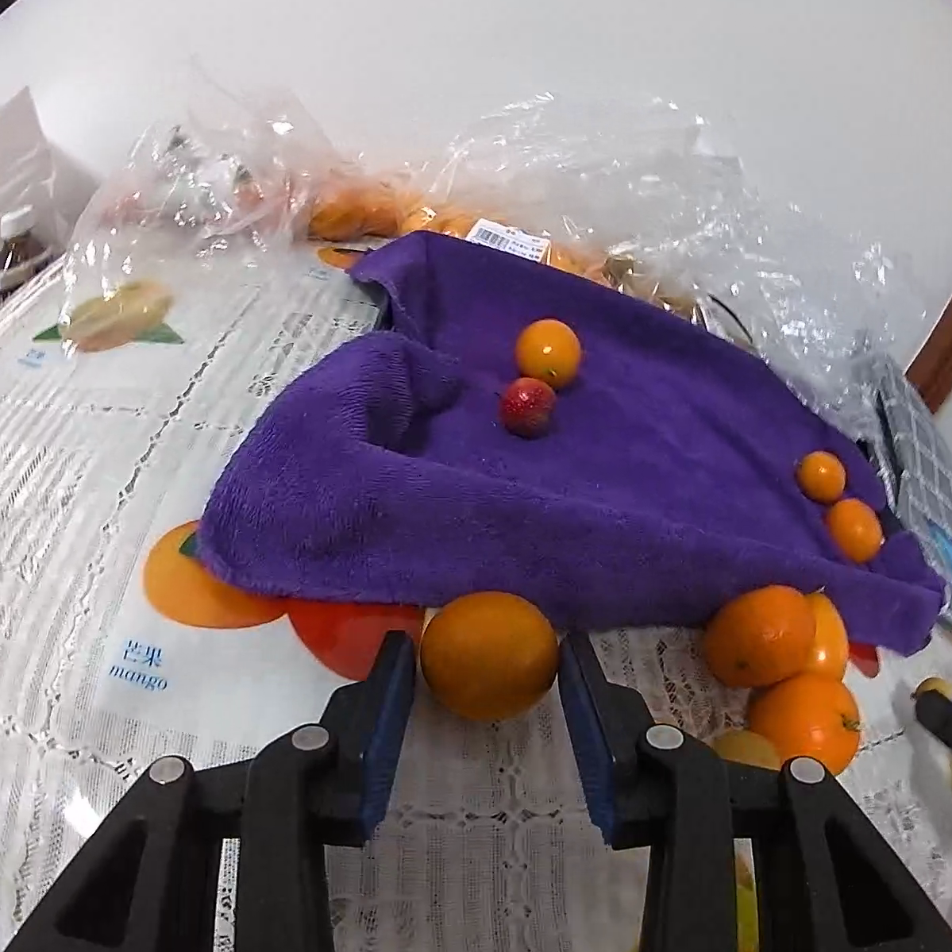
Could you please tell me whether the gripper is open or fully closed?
The gripper is partly open, with a round orange fruit between its jaws.

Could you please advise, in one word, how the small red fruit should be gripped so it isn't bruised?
Gently

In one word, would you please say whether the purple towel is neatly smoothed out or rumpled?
Rumpled

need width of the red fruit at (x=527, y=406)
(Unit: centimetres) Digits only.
2.1

